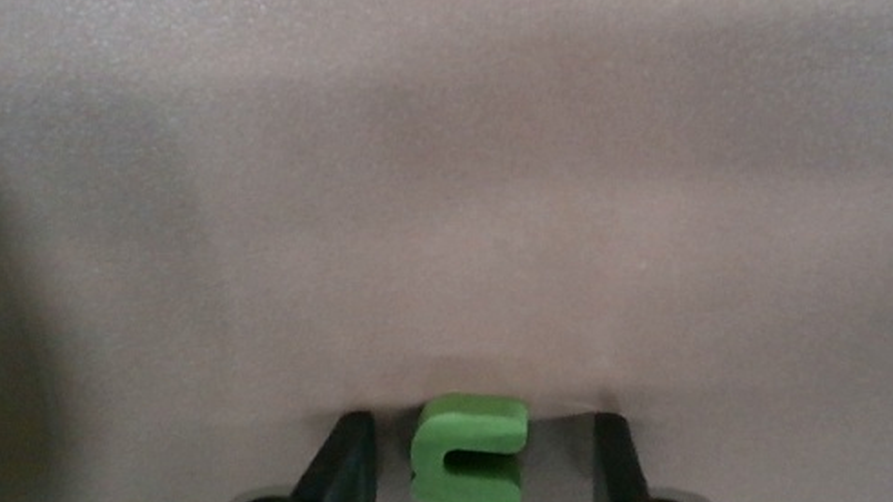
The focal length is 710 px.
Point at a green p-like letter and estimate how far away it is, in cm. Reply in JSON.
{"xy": [470, 435], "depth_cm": 14.4}
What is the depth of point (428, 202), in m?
0.140
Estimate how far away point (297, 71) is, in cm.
13.4
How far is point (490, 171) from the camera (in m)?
0.139
